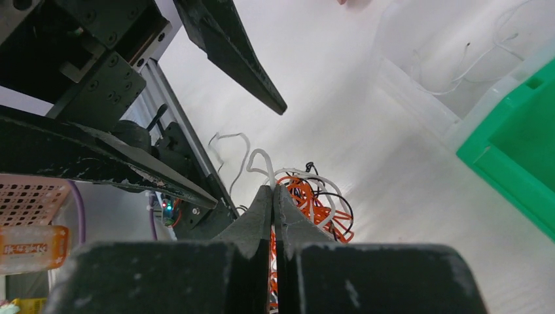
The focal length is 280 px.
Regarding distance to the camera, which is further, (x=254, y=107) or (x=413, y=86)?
(x=254, y=107)

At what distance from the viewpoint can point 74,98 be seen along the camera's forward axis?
12.8 cm

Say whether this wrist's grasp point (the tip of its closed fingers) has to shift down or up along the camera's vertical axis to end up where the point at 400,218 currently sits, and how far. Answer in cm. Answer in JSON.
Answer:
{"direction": "down", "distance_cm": 4.3}

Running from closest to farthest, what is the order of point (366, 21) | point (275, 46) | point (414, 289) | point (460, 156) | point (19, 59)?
1. point (414, 289)
2. point (19, 59)
3. point (460, 156)
4. point (366, 21)
5. point (275, 46)

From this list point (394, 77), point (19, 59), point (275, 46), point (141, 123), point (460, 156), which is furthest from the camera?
point (141, 123)

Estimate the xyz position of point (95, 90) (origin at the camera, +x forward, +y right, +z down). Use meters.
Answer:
(0.136, -0.088, -0.033)

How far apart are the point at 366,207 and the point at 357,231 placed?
0.028 meters

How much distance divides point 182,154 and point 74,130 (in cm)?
36.7

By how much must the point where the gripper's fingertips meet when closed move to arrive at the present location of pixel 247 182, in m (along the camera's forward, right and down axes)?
(0.251, -0.038, 0.017)

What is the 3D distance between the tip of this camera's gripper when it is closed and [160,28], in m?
0.115

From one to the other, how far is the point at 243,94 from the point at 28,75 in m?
0.331

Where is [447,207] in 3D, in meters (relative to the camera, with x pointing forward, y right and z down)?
(0.257, 0.157, 0.045)

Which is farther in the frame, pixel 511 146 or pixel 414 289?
pixel 511 146

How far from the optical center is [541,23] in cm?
24.2

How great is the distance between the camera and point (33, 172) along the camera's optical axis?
0.345ft

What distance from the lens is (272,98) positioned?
164mm

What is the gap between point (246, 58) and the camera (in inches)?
5.74

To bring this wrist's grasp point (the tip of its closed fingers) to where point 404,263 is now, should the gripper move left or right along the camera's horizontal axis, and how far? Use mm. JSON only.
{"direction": "right", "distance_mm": 16}

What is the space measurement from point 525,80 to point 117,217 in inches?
25.82

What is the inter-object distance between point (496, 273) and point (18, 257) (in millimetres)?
806

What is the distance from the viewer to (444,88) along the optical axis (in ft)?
0.905

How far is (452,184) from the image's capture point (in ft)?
0.846

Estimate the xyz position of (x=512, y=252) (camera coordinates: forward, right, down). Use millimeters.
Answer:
(226, 190, 76)

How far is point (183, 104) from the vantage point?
524mm

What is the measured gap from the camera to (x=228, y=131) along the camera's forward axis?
44.2 centimetres

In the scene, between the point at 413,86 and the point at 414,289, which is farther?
the point at 413,86

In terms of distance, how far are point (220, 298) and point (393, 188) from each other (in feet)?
0.933
